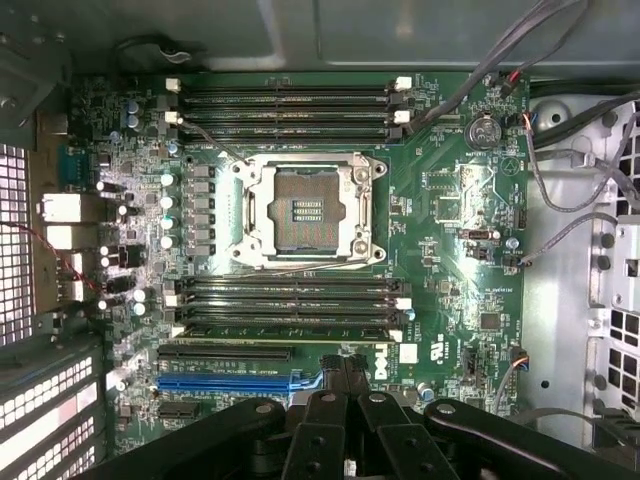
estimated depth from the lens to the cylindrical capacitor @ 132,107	26 cm.
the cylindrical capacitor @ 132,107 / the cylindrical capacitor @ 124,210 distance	7 cm.
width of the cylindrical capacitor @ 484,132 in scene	2 cm.
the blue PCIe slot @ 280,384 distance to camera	26 cm.
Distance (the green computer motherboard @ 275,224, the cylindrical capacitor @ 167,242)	7 cm.
